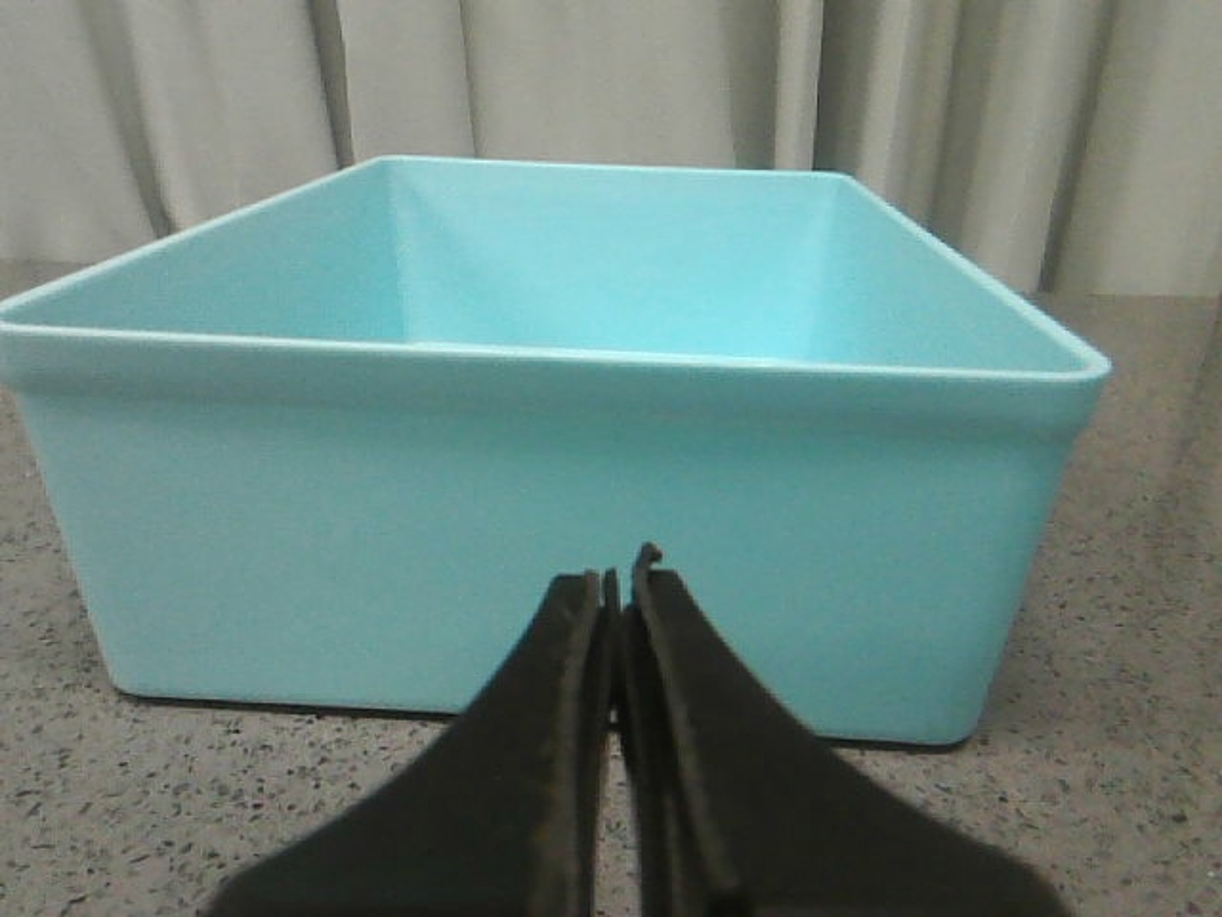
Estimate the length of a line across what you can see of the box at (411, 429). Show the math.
Real size ~ 21.9 cm
Edges: (20, 406), (1060, 469)
Size in pixels = sqrt((1060 - 20)**2 + (469 - 406)**2) = 1042 px
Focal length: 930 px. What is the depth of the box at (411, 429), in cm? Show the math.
Distance from the camera = focal length * real size / size in pixels = 930 * 21.9 / 1042 = 19.5 cm
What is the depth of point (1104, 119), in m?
0.68
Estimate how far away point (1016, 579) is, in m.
0.21
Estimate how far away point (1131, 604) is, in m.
0.30
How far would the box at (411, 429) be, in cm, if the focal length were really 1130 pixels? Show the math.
Distance from the camera = focal length * real size / size in pixels = 1130 * 21.9 / 1042 = 23.7 cm
